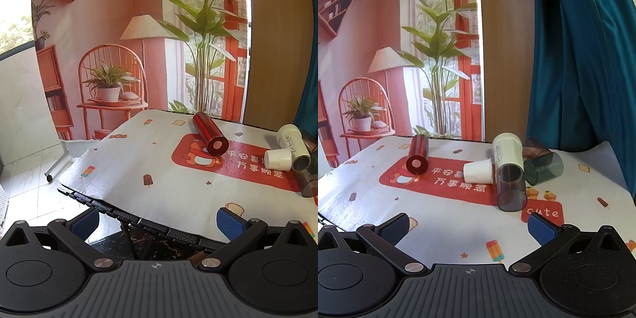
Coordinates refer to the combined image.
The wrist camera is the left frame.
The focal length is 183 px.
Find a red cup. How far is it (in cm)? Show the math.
Position in the image: (209, 133)
Opposite edges: (201, 137), (219, 128)
Apparent size = √((219 − 201)² + (137 − 128)²) = 20 px
Actual size ≈ 5.5 cm
Depth = focal length × actual size / apparent size = 183 × 5.5 / 20 = 50.3 cm
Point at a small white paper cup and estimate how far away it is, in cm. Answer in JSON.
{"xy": [278, 160], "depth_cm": 38.3}
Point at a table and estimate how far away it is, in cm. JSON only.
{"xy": [160, 226], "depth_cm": 31.6}
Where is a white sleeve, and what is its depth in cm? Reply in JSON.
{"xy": [293, 144], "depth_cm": 39.1}
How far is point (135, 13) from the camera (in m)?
0.64
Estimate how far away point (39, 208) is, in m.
0.92
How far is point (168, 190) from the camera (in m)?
0.38
